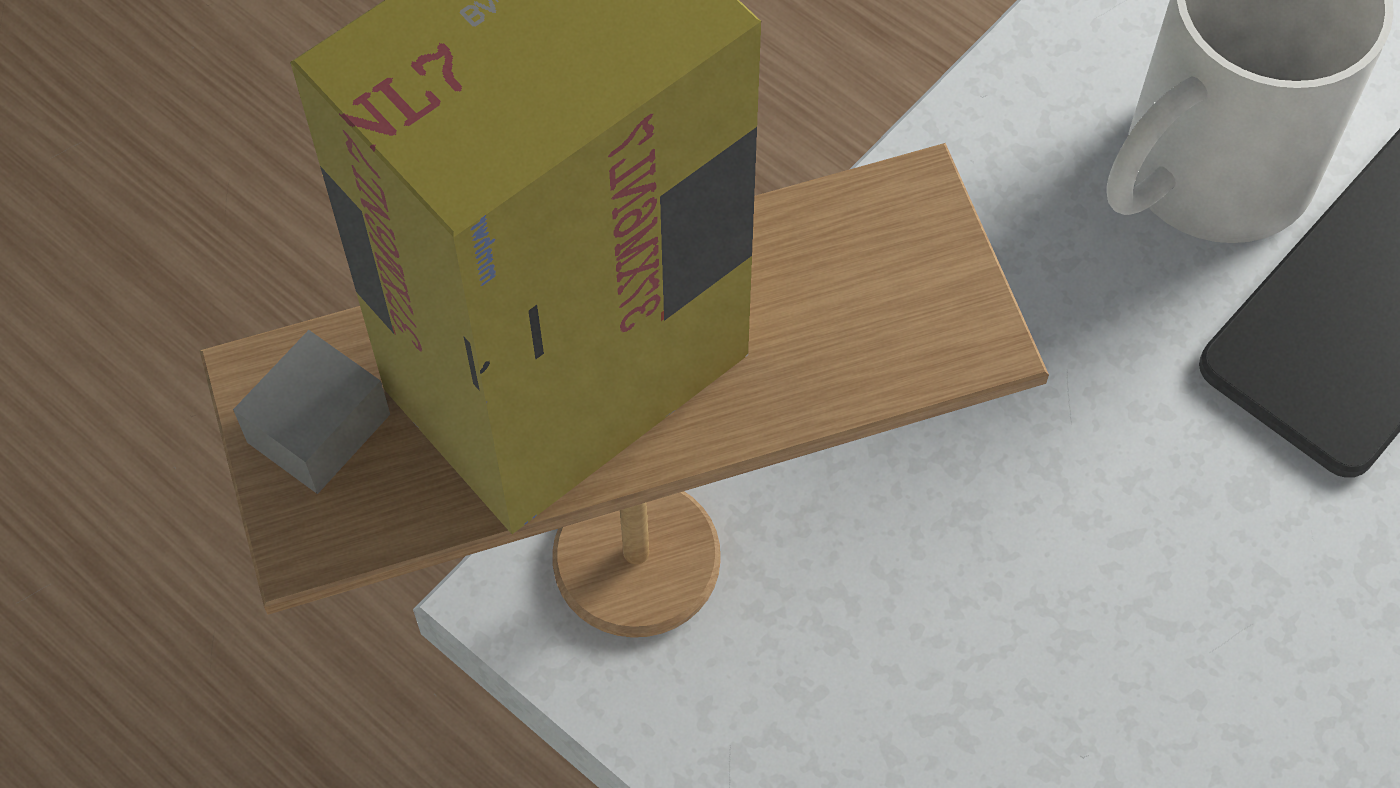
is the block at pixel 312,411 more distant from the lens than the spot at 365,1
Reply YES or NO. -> NO.
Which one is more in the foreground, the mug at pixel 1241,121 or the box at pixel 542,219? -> The box.
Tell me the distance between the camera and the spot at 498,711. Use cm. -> 168.0 centimeters.
